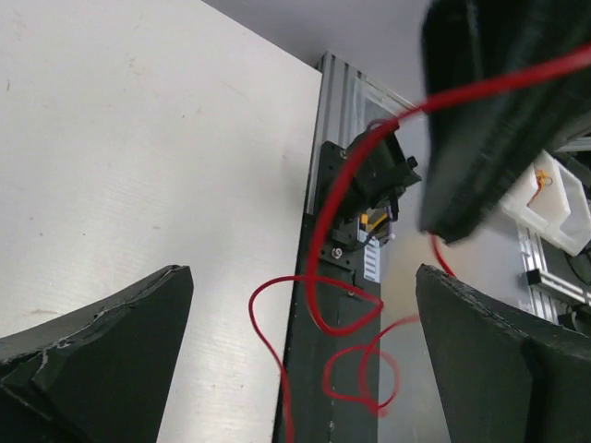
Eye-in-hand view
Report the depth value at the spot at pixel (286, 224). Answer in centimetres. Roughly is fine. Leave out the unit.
51
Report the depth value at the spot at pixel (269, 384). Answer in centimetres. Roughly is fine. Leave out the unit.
41
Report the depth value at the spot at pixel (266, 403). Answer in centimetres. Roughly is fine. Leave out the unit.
40
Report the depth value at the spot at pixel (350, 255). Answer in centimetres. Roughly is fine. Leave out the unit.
54
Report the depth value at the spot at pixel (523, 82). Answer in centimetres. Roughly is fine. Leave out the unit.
9
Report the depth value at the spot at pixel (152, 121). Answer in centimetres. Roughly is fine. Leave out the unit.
47
